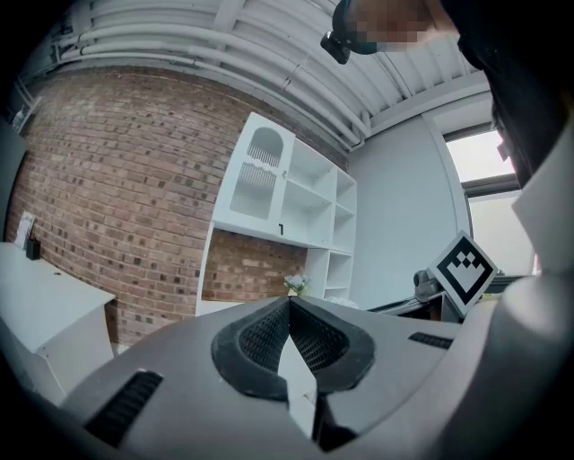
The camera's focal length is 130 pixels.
Where along the depth axis is point x=324, y=134, counting from the camera? In centimetres, please. Roughly is fine.
The depth at point x=324, y=134 is 140 cm.

the depth at point x=388, y=243? In centimetres, please. Roughly is fine.
Looking through the camera, point x=388, y=243 is about 105 cm away.

What's the distance to point x=280, y=158 from the camera position? In centimetres, please. Roughly is fine.
The z-distance from the camera to point x=280, y=158 is 68 cm.

Range to point x=399, y=269? In centimetres, please. Roughly is fine.
The depth of point x=399, y=269 is 92 cm.

Point x=400, y=144 — depth? In centimetres, please. Roughly is fine.
Looking through the camera, point x=400, y=144 is about 105 cm away.

What distance separates point x=226, y=257 from the camera? In centimetres, please. Roughly is fine.
The camera sees point x=226, y=257 at a depth of 79 cm.

